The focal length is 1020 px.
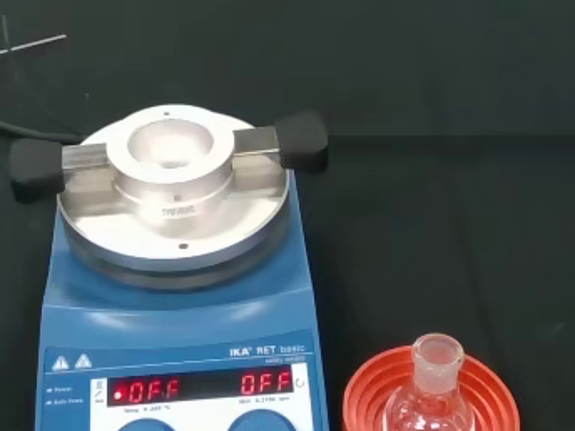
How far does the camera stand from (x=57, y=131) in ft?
2.685

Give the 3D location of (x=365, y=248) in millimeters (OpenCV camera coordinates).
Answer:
(55, 23, 719)

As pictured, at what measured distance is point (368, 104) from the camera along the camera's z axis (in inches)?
33.40

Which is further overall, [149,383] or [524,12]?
[524,12]

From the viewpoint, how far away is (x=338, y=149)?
0.802m

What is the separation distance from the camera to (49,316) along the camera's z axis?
0.595m

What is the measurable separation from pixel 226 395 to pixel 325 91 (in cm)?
36.7

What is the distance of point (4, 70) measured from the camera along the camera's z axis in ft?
2.889

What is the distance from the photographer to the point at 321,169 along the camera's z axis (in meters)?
0.626

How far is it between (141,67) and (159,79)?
0.025 metres

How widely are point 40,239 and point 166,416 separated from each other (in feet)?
0.713

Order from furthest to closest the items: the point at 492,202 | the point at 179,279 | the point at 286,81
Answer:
the point at 286,81 → the point at 492,202 → the point at 179,279

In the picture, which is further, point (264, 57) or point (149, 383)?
point (264, 57)

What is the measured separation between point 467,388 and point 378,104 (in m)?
0.332

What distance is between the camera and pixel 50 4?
964mm

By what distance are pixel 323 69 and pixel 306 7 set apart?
10.7cm

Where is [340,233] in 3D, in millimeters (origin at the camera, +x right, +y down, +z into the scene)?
(38, 13, 730)

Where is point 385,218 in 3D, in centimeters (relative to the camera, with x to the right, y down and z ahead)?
(7.1, 0.2, 74.2)

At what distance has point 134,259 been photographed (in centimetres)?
59.2

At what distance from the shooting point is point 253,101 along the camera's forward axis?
85.1cm

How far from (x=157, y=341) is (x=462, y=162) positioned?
1.033 feet

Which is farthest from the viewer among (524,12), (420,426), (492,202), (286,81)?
(524,12)

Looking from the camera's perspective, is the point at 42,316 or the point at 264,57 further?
the point at 264,57
